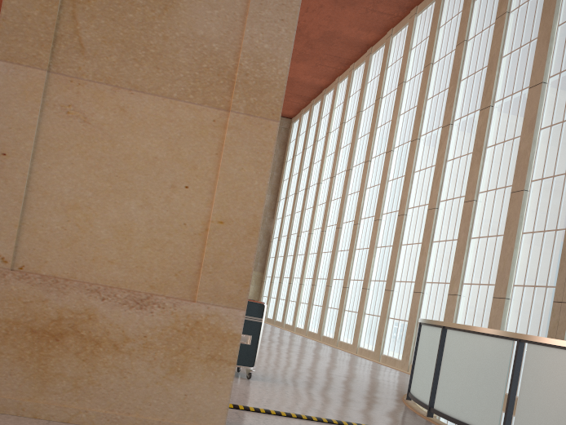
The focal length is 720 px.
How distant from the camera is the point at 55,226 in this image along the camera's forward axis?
734cm

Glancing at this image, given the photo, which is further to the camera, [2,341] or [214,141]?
[214,141]

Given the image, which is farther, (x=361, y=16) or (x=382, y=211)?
(x=361, y=16)

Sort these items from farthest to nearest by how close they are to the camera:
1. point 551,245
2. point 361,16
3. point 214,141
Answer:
point 361,16 > point 551,245 > point 214,141

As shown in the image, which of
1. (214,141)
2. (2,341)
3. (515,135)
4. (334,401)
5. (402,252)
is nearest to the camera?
(2,341)

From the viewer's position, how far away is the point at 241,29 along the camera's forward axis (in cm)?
794

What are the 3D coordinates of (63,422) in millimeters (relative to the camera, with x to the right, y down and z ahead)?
(-2246, 2145, 7114)

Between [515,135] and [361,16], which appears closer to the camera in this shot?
[515,135]

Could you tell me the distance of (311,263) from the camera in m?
48.2

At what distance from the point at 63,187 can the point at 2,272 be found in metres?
1.07

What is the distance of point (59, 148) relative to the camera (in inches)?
292

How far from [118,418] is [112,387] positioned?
0.33m

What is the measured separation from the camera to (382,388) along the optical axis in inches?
665

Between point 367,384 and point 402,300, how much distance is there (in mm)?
14750

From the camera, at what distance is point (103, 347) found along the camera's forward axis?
288 inches

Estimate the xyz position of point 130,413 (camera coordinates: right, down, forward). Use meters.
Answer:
(-1.59, 2.09, 7.31)

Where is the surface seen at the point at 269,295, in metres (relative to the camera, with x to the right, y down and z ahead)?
(-1.09, 6.77, 58.41)

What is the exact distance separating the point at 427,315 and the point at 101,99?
23223mm

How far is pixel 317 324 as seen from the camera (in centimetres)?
4370

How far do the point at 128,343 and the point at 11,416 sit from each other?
4.49ft

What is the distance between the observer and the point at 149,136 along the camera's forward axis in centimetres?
762

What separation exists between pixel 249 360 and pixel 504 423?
16.5 ft

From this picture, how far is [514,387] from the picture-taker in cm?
1068
